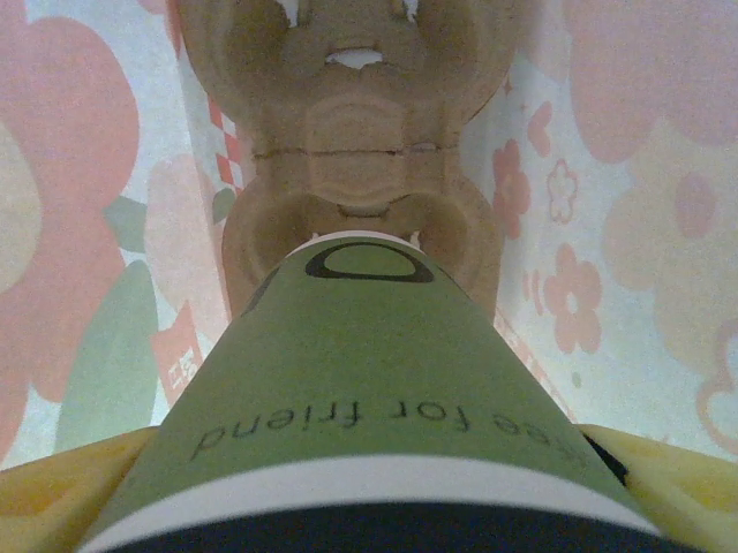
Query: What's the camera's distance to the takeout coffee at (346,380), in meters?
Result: approximately 0.063 m
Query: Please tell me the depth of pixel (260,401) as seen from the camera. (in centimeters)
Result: approximately 6.2 cm
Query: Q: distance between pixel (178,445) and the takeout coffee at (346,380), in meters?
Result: approximately 0.024 m
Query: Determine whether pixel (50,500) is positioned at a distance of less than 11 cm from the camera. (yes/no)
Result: yes
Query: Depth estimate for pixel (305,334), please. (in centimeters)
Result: approximately 7.5 cm
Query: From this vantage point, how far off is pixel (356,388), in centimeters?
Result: approximately 6.2 cm
